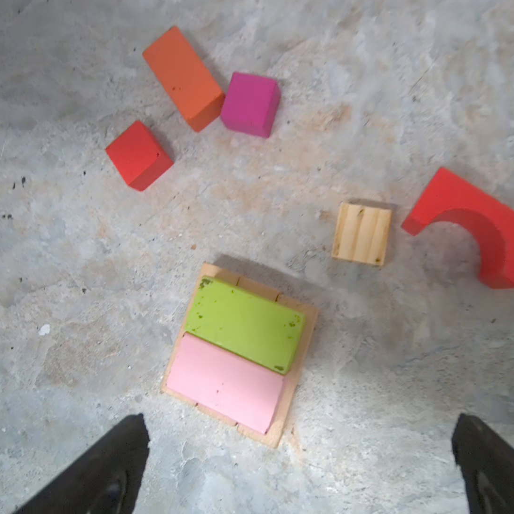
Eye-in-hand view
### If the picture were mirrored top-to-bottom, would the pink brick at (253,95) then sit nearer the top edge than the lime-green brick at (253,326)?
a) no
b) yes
a

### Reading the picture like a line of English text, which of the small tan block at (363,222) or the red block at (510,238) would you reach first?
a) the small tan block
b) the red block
a

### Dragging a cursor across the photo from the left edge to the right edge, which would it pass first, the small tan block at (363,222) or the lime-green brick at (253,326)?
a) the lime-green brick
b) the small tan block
a

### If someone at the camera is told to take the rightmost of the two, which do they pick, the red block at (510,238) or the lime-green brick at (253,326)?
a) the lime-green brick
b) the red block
b

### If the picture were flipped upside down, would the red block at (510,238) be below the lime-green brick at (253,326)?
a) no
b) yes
b

